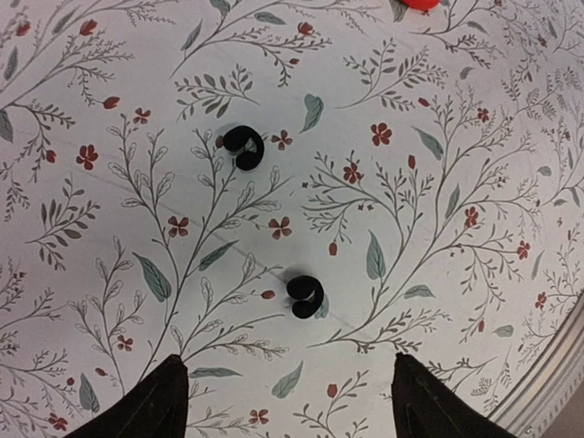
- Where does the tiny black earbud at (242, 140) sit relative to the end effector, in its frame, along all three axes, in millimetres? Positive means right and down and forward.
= -29, -49, +119
